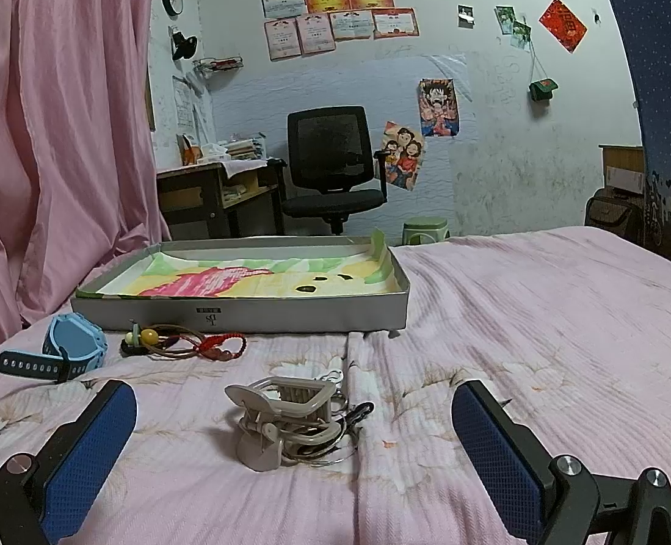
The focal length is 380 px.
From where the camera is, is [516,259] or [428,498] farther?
[516,259]

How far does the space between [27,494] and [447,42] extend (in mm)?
2536

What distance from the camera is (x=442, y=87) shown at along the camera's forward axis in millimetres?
2042

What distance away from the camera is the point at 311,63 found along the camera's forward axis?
202.2 centimetres

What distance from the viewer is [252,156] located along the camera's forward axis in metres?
1.831

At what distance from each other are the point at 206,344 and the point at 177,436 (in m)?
0.113

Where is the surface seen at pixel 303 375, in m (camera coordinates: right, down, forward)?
(-0.022, 0.074, 0.264)

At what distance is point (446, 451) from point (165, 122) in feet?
5.756

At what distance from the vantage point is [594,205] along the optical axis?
4.300 ft

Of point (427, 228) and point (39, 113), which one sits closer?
point (39, 113)

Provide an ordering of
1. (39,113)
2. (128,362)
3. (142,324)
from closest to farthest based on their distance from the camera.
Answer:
(128,362) → (142,324) → (39,113)

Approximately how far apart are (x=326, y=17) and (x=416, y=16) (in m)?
0.563

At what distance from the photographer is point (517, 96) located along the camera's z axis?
2.023 meters

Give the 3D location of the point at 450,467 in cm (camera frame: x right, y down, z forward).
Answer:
(5.9, 9.5, 16.1)

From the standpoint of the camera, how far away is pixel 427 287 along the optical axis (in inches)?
17.17

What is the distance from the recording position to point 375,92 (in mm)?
2068

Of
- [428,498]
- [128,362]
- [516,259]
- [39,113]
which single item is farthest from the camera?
[39,113]

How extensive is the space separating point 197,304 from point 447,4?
2.488 m

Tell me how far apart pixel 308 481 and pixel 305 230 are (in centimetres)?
219.4

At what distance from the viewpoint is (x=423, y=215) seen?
2269 mm

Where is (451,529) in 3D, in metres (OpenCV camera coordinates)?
(0.050, 0.102, 0.120)

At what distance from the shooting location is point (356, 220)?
2290 millimetres

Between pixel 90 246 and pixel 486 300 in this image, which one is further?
pixel 90 246
